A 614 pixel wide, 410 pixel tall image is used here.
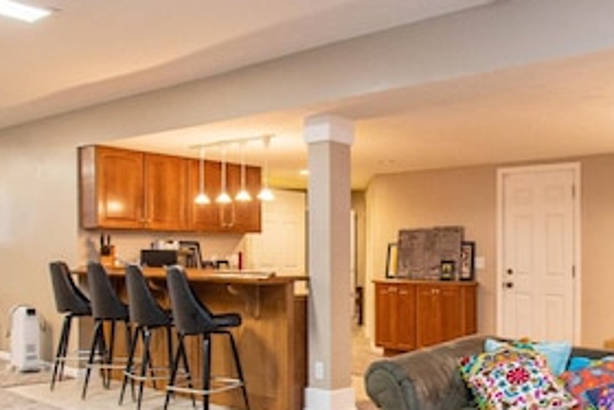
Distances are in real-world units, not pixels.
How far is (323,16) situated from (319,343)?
2273 mm

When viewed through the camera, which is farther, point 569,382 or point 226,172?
point 226,172

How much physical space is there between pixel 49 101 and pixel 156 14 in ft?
9.15

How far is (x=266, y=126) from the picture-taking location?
536 cm

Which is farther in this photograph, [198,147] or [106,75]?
[198,147]

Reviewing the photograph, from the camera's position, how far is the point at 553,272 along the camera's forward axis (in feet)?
22.9

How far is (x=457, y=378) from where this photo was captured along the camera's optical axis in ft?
11.2

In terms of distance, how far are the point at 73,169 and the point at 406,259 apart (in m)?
3.80

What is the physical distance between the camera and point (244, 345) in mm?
5176

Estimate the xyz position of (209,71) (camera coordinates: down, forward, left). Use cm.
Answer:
(-98, 522, 69)

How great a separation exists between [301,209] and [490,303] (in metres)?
3.53

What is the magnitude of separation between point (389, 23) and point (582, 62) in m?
1.15

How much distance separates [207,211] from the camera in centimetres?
736

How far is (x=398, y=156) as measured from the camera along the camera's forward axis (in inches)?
275

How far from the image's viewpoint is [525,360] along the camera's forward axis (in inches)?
124

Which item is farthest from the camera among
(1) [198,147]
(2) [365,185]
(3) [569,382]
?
(2) [365,185]

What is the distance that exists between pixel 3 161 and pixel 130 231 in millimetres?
1894

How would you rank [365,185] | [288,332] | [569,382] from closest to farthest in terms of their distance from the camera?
[569,382]
[288,332]
[365,185]

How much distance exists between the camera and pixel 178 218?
23.2ft

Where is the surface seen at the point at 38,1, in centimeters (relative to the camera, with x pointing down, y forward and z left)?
(-106, 385, 138)

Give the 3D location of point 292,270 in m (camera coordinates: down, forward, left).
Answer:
(0.94, 9.85, 0.16)

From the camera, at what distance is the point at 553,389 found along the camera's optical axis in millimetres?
3020

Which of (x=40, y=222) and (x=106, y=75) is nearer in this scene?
(x=106, y=75)
